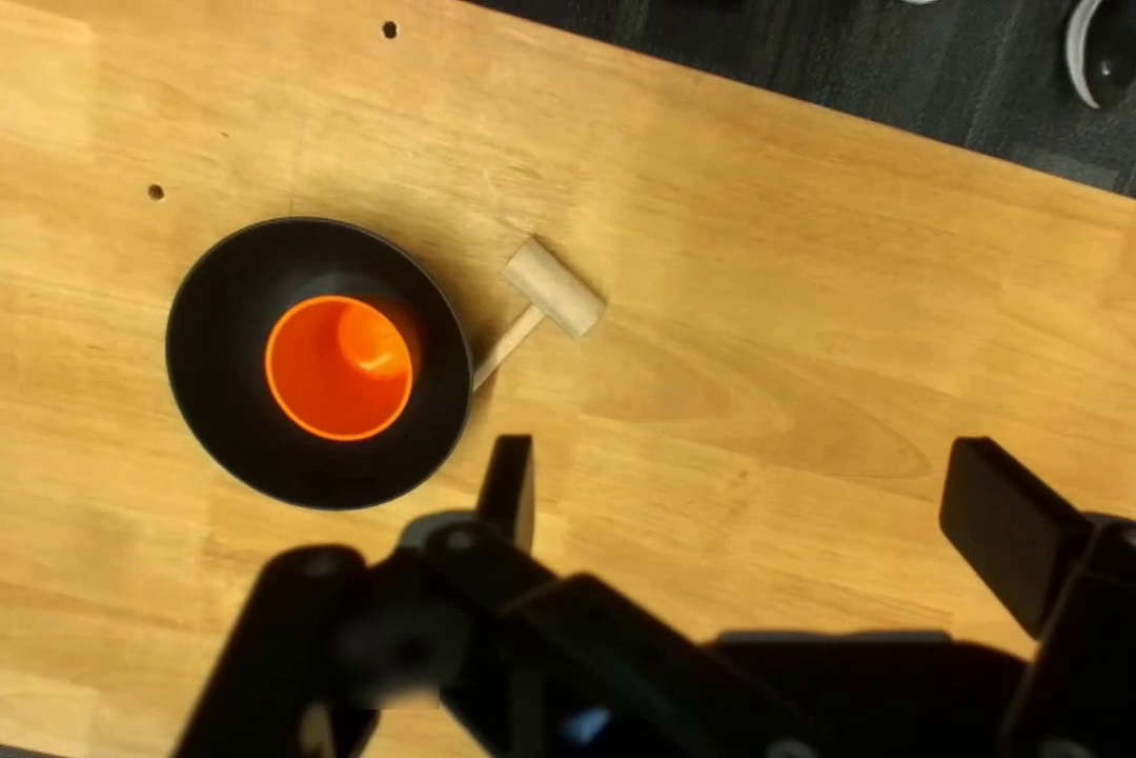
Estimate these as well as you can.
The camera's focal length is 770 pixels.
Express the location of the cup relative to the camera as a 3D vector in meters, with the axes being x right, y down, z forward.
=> (-0.163, -0.008, 0.484)
